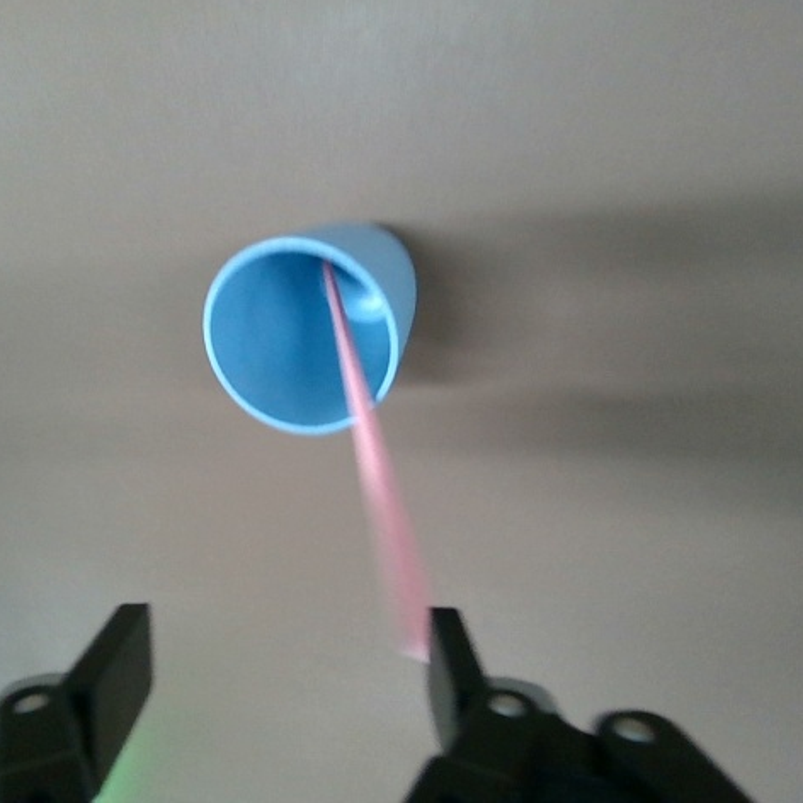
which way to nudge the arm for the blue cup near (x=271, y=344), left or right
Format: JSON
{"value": "left"}

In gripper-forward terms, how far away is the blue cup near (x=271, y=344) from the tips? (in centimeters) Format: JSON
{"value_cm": 16}

